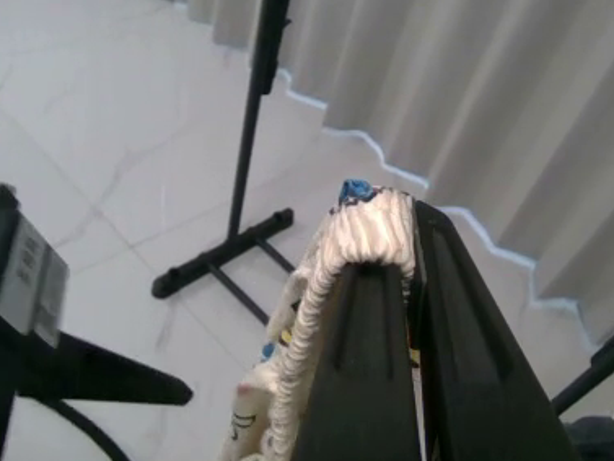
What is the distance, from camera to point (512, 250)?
1434mm

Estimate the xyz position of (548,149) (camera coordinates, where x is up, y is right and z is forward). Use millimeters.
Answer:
(199, 587, 1230)

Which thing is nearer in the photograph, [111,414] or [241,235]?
[111,414]

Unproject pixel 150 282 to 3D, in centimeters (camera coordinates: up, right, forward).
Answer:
(-11.2, -33.2, 116.0)

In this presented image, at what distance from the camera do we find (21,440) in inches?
35.53

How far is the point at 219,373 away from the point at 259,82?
0.562 metres

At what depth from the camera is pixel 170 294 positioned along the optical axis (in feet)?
3.749

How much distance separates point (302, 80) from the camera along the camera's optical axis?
173.3 centimetres

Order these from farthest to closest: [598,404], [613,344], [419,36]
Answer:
[419,36] > [598,404] > [613,344]

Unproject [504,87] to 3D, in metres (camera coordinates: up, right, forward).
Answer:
(0.351, 0.483, 1.247)

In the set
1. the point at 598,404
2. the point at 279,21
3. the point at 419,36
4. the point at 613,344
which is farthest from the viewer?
the point at 419,36

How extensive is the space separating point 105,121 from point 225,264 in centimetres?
56.9

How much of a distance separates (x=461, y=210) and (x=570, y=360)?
1.659 feet

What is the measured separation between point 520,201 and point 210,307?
32.28 inches

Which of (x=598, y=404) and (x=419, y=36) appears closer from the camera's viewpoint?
(x=598, y=404)

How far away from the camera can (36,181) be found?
127.9 cm

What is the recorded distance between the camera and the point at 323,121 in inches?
66.54

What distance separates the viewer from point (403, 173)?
1594 mm

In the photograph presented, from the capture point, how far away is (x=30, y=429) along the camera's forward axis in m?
0.915

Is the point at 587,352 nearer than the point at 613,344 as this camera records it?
No

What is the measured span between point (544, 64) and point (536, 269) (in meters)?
0.548

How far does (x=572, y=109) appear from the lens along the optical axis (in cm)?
114.9

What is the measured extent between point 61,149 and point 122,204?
238mm
